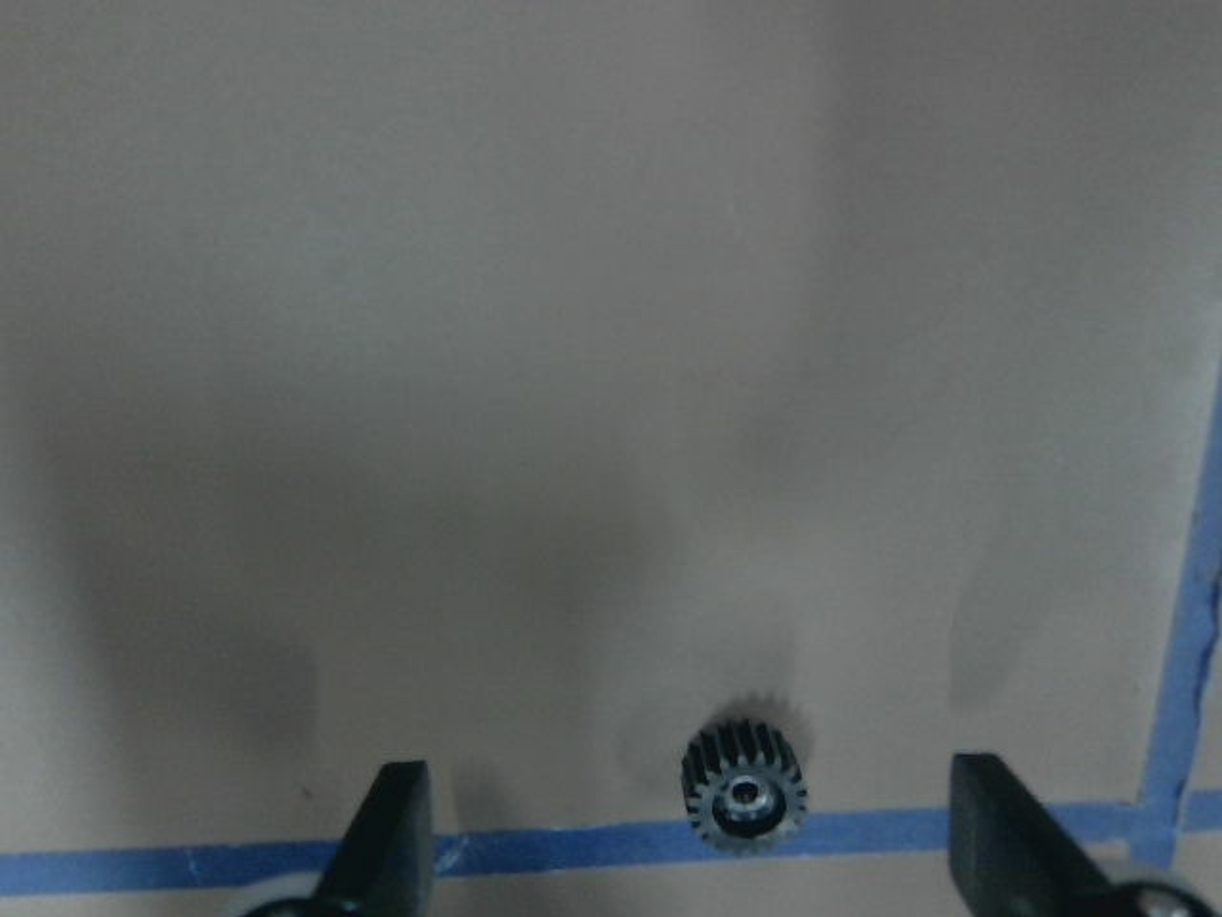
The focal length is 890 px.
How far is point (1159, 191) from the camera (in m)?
0.139
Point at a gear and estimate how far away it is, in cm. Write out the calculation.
Location: (745, 791)
Opposite edges: (725, 722), (760, 851)
Size in pixels = sqrt((760 - 725)^2 + (851 - 722)^2) = 134 px
Real size: about 2.4 cm
Distance = focal length * real size / size in pixels = 890 * 2.4 / 134 = 15.9 cm
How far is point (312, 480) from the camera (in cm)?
14.6
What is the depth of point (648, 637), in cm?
15.8
